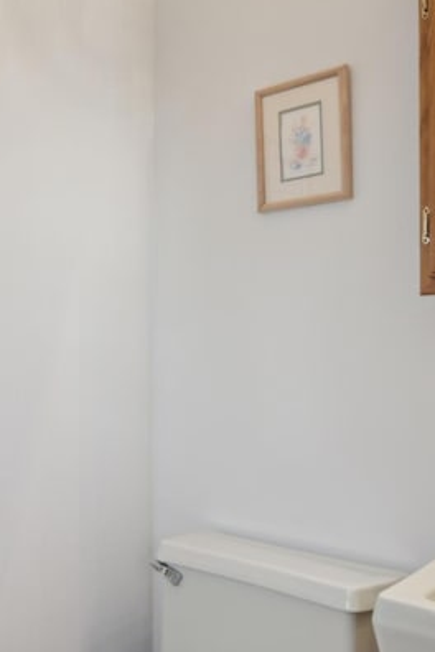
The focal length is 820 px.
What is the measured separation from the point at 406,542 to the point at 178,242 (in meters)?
0.90

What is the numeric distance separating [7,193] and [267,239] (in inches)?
24.4

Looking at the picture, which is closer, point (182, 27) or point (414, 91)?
point (414, 91)

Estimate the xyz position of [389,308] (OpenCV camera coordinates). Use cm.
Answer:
(35, -4, 176)

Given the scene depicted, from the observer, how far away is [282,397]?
1.94m

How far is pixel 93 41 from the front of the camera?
202 centimetres

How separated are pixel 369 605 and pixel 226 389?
618mm

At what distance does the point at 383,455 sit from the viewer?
1771 millimetres

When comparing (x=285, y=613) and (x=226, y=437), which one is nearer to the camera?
(x=285, y=613)

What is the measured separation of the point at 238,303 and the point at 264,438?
32cm

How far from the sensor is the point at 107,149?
2075 mm

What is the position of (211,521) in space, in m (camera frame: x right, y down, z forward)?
(-0.02, 0.47, 2.08)

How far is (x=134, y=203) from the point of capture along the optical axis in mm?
2152

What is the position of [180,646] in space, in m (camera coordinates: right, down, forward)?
(-0.09, 0.70, 1.90)

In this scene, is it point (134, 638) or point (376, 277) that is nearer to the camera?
point (376, 277)

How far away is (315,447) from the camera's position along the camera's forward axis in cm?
188

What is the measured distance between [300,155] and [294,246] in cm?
21

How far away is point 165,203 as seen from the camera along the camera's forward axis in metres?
2.18

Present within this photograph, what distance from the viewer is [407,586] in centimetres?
131

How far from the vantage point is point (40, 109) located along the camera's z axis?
6.22ft

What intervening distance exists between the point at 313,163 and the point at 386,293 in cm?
34
